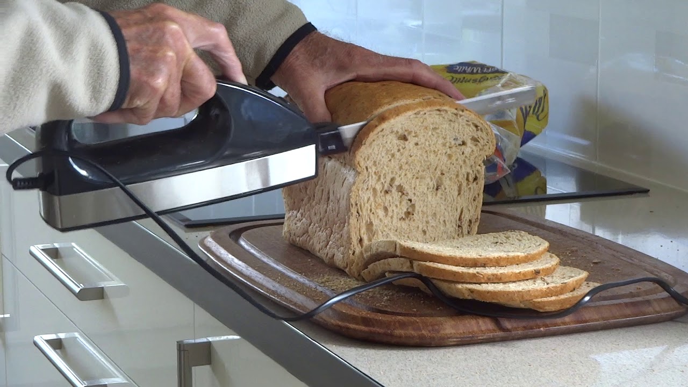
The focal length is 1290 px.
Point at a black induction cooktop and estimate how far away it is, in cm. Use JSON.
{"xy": [497, 193], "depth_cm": 124.1}
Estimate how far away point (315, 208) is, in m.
1.052
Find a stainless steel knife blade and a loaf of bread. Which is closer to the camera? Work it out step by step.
Stainless steel knife blade: at (471, 104), depth ≈ 120.3 cm
Loaf of bread: at (392, 174), depth ≈ 101.8 cm
Compare the depths: 101.8 < 120.3
Closer to the camera: loaf of bread
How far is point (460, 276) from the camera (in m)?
0.907
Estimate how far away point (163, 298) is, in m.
1.104
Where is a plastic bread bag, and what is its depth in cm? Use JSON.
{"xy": [501, 120], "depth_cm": 130.1}
